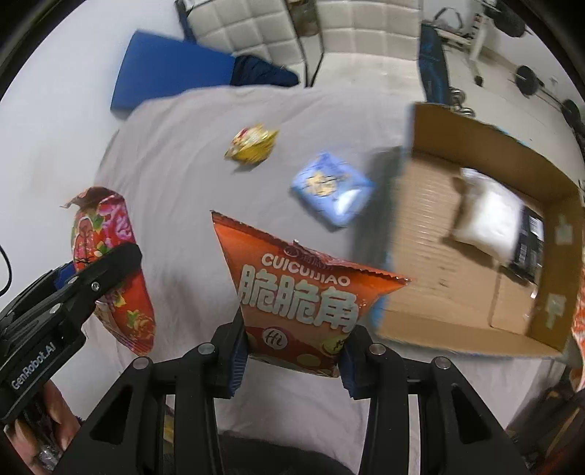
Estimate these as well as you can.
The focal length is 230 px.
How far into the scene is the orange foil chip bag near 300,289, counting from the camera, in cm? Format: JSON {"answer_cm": 8.4}
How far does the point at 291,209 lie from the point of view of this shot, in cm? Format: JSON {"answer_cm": 31.1}
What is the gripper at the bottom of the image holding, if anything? The gripper is holding an orange packet with white Chinese characters on it.
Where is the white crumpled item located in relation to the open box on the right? The white crumpled item is inside the open box.
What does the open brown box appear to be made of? Cardboard
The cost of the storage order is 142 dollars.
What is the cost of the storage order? 142 dollars
